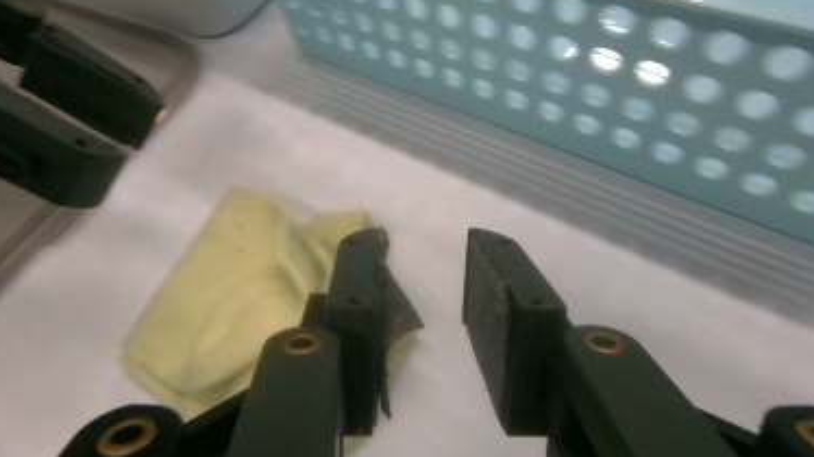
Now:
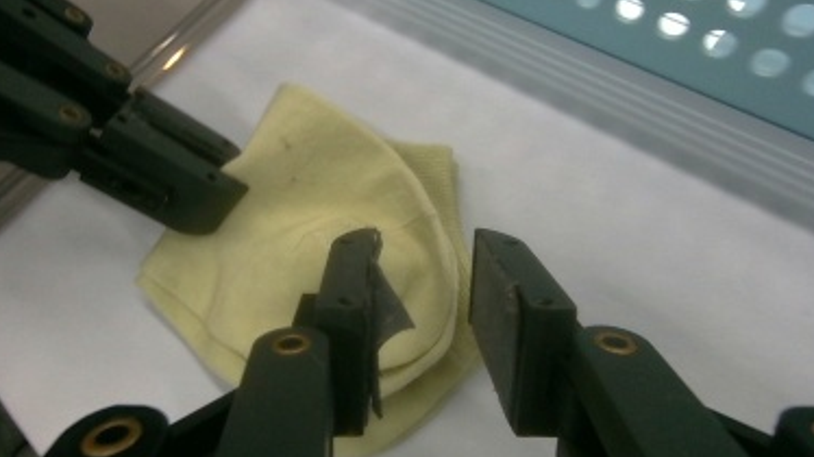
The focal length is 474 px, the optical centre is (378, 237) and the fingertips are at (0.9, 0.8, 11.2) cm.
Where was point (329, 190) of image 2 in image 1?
[272, 253]
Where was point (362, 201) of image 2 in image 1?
[304, 260]
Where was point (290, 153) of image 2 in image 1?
[241, 232]
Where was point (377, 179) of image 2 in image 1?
[309, 241]
